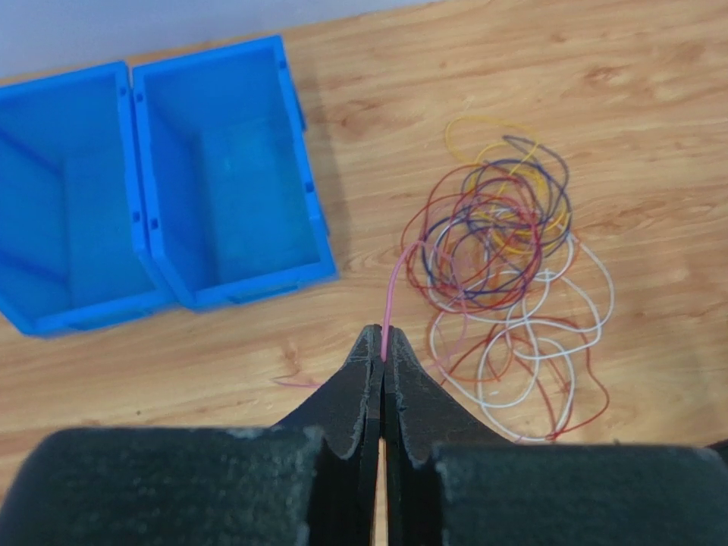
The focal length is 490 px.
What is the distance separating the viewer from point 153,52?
0.64 m

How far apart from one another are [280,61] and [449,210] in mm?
233

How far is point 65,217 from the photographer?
0.58 m

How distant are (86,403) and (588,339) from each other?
1.728 feet

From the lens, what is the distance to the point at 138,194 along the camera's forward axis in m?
0.46

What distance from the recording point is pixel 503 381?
1.625ft

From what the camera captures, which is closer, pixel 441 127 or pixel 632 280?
pixel 632 280

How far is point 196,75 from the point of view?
509mm

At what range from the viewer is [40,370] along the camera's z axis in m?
0.53

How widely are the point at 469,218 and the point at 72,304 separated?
1.462ft

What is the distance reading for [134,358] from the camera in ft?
1.74

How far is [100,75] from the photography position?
49.6 centimetres

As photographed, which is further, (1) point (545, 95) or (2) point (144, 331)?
(1) point (545, 95)

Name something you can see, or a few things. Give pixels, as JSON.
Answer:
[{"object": "thin pink strand", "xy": [390, 294]}]

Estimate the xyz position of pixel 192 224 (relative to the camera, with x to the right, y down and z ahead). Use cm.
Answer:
(-18.1, -5.2, 53.2)

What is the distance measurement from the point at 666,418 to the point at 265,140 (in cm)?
52.8

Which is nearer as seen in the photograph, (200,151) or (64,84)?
(64,84)

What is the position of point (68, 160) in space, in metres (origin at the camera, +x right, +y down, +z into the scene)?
(-0.349, -0.133, 0.596)
